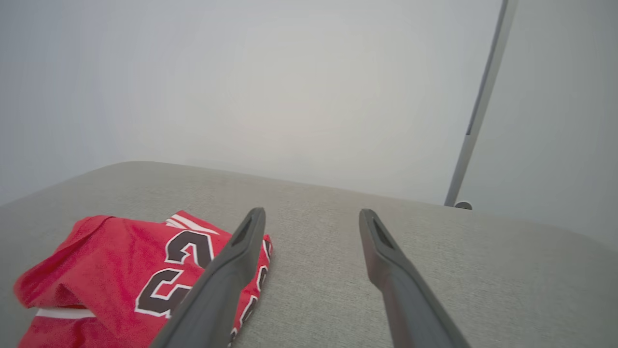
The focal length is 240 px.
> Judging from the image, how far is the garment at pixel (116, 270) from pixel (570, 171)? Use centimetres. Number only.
85.2
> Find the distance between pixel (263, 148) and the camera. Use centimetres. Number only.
67.1
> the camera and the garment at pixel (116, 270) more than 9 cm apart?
Yes.
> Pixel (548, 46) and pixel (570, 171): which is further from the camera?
pixel (570, 171)
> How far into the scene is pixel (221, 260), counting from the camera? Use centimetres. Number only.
7.5
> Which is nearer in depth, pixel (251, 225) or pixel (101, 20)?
pixel (251, 225)
